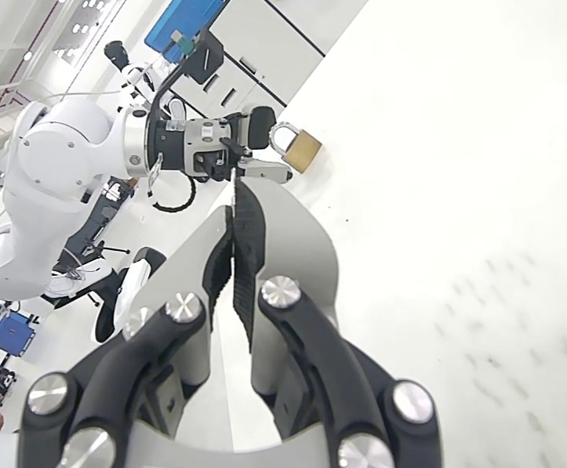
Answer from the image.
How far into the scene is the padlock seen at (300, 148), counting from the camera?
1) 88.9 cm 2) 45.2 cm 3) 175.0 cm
2
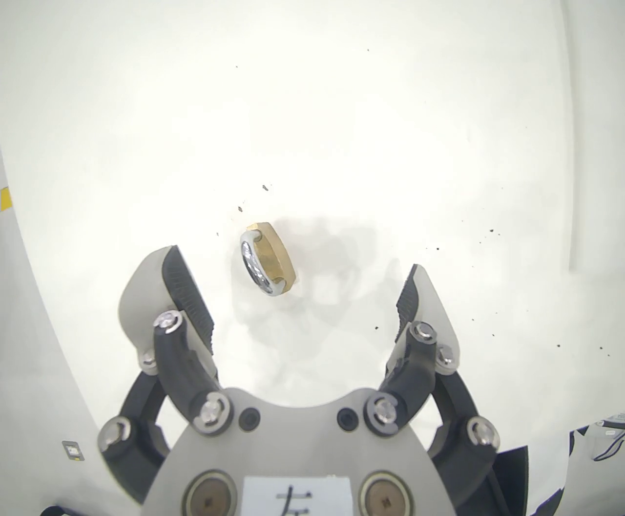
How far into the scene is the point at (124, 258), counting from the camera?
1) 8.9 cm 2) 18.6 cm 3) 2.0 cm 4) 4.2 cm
2
